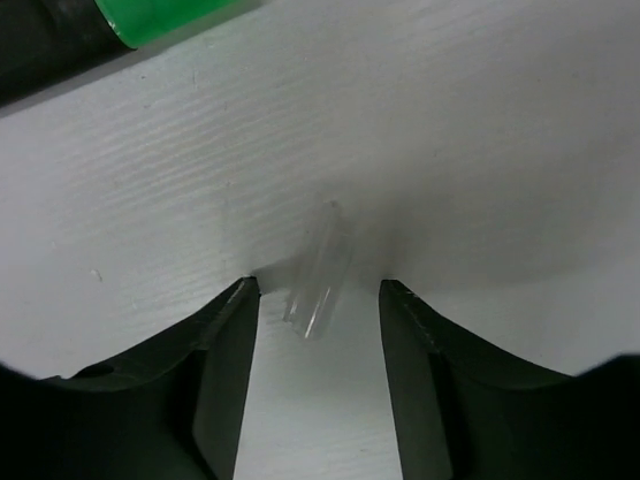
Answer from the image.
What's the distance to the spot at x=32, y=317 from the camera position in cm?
16.1 centimeters
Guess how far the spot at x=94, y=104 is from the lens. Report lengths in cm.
12.9 centimeters
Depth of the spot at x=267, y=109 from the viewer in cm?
12.9 centimeters
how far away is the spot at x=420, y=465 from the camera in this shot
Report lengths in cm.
9.2 centimeters
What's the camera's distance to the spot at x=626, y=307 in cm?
15.1 centimeters
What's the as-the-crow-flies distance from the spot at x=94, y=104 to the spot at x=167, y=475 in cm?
10.6 centimeters
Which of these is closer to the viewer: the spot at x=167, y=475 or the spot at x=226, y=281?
The spot at x=167, y=475
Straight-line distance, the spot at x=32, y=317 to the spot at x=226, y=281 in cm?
7.3 centimeters
